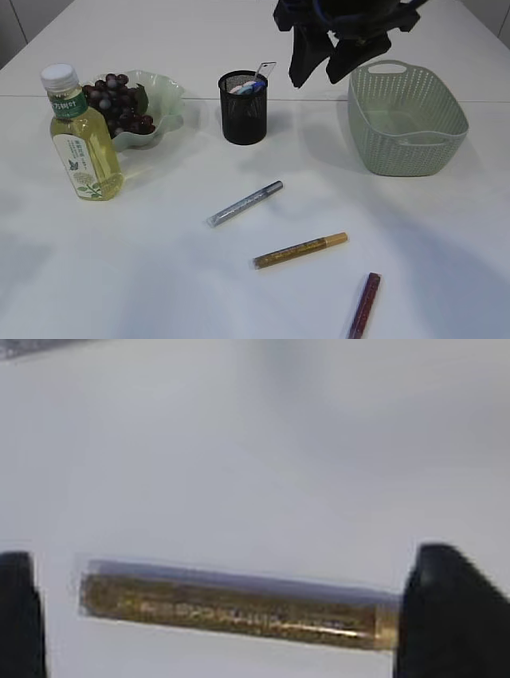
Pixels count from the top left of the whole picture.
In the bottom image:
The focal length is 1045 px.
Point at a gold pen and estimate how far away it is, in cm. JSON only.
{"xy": [237, 606], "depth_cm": 34.1}
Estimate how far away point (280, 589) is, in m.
0.348
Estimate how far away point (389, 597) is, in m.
0.342
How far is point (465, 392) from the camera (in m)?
0.336
